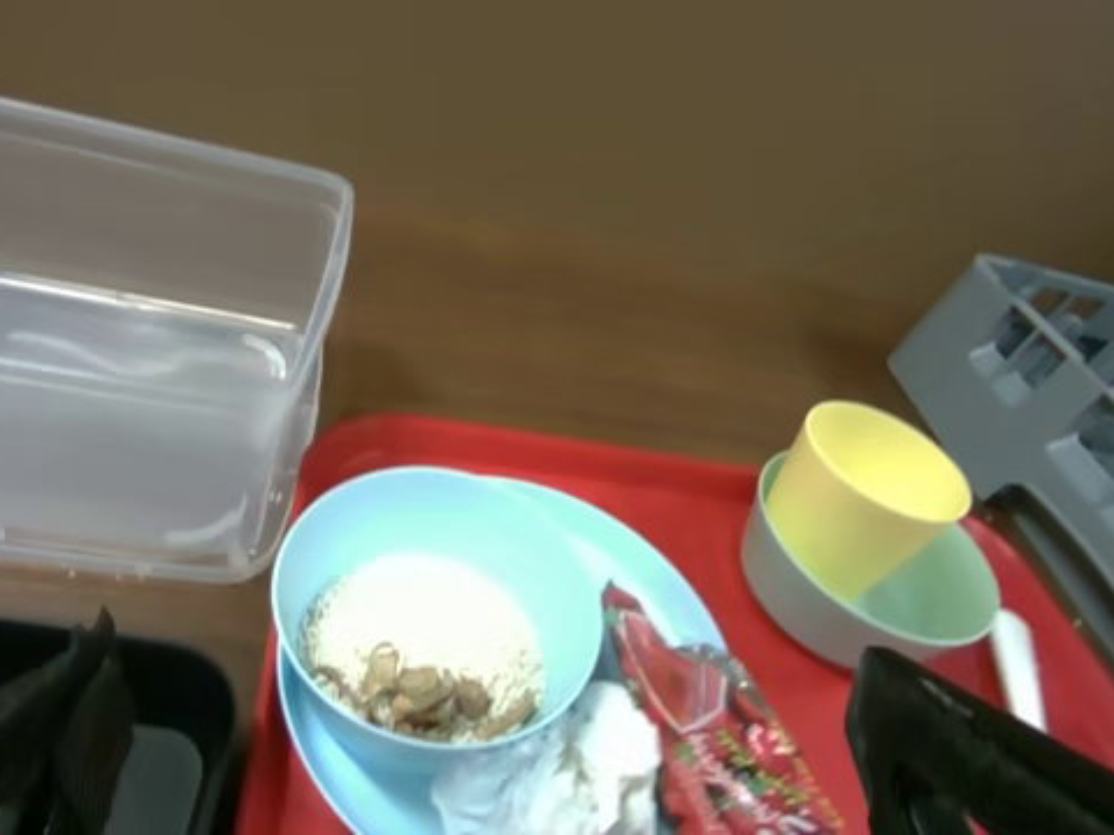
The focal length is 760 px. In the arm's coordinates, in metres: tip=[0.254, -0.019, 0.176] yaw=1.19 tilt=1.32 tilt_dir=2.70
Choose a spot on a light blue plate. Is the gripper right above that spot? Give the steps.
Light blue plate: at (381, 801)
Going straight down, the gripper lands: below the image
Error right in the image ≈ 0.010 m
Error up in the image ≈ 0.061 m
Image right, in the arm's axes = (cos(yaw), sin(yaw)) = (cos(1.19), sin(1.19)) = (0.372, 0.928)
Image up, in the arm's axes = (-sin(yaw), cos(yaw)) = (-0.928, 0.372)
Move = error right × image right + error up × image up = 0.010 × (0.372, 0.928) + 0.061 × (-0.928, 0.372) = (-0.053, 0.032) m
Target = tip + move = (0.254, -0.019) + (-0.053, 0.032) = (0.201, 0.013) m
Distance to move = √((-0.053)² + 0.032²) = 0.062 m
Lined up (within 0.02 m)? 0.062 ≥ 0.02, so no
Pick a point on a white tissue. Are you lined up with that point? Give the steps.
White tissue: at (567, 785)
Going straight down, the gripper lands: below the image
Error right in the image ≈ 0.067 m
Error up in the image ≈ 0.059 m
Image right, in the arm's axes = (cos(yaw), sin(yaw)) = (cos(1.19), sin(1.19)) = (0.372, 0.928)
Image up, in the arm's axes = (-sin(yaw), cos(yaw)) = (-0.928, 0.372)
Move = error right × image right + error up × image up = 0.067 × (0.372, 0.928) + 0.059 × (-0.928, 0.372) = (-0.030, 0.084) m
Target = tip + move = (0.254, -0.019) + (-0.030, 0.084) = (0.224, 0.065) m
Distance to move = √((-0.030)² + 0.084²) = 0.089 m
Lined up (within 0.02 m)? 0.089 ≥ 0.02, so no
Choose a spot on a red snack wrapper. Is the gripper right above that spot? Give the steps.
Red snack wrapper: at (736, 787)
Going straight down, the gripper lands: below the image
Error right in the image ≈ 0.134 m
Error up in the image ≈ 0.069 m
Image right, in the arm's axes = (cos(yaw), sin(yaw)) = (cos(1.19), sin(1.19)) = (0.372, 0.928)
Image up, in the arm's axes = (-sin(yaw), cos(yaw)) = (-0.928, 0.372)
Move = error right × image right + error up × image up = 0.134 × (0.372, 0.928) + 0.069 × (-0.928, 0.372) = (-0.014, 0.150) m
Target = tip + move = (0.254, -0.019) + (-0.014, 0.150) = (0.240, 0.131) m
Distance to move = √((-0.014)² + 0.150²) = 0.151 m
Lined up (within 0.02 m)? 0.151 ≥ 0.02, so no
